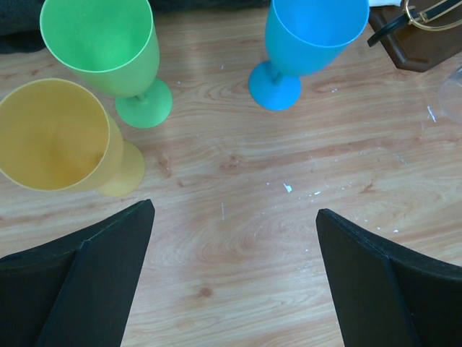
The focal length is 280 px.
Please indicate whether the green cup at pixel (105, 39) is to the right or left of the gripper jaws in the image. left
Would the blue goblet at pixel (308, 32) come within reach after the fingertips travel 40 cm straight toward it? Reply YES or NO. YES
